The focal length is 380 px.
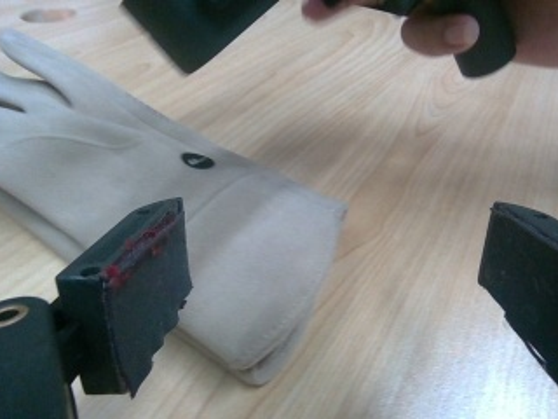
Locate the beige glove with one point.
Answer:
(194, 217)

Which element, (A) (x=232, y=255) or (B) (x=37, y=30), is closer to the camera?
(A) (x=232, y=255)

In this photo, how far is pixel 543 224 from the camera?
0.08 metres

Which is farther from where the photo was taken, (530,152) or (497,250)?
(530,152)

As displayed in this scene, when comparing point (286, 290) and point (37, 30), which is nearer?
point (286, 290)

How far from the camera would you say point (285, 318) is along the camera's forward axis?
13.8cm

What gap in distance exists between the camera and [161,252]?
3.28 inches

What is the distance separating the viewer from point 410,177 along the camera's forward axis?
0.22 meters

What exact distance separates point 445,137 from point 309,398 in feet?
0.64

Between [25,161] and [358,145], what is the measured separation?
17.9cm

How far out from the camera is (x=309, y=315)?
0.15 m

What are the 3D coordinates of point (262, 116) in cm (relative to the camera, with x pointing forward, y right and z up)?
(26.2, -1.1, 6.4)

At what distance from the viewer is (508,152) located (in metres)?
0.24

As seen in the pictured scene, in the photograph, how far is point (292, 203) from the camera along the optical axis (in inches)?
6.78

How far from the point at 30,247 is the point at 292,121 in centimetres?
16.5

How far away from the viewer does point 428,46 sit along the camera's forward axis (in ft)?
0.52

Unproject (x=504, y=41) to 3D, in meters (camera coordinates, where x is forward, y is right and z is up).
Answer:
(0.155, 0.097, 0.072)

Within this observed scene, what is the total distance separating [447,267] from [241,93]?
19.3cm
